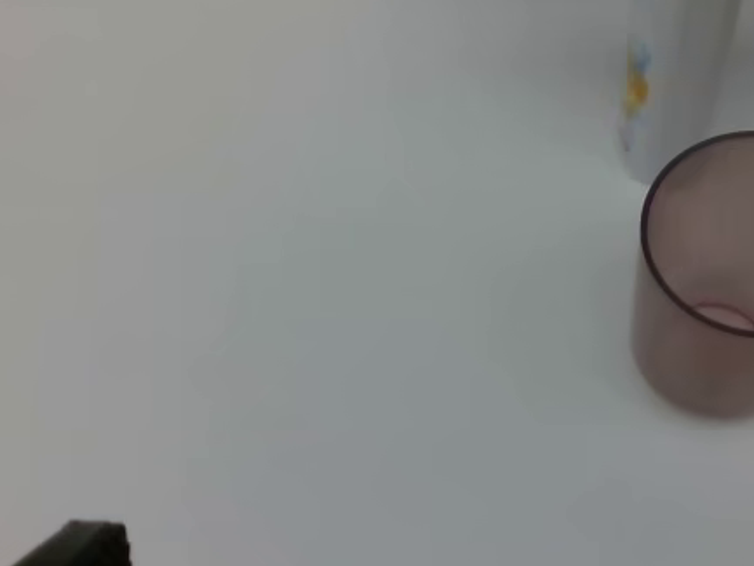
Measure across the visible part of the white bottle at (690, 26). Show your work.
Real size ≈ 3.2 cm
Opposite edges: (631, 20), (732, 31)
Size in the image = √((732 - 631)² + (31 - 20)²) = 102 px
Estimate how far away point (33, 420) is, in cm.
40.6
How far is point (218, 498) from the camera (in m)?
0.385
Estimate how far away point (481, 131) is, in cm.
44.3
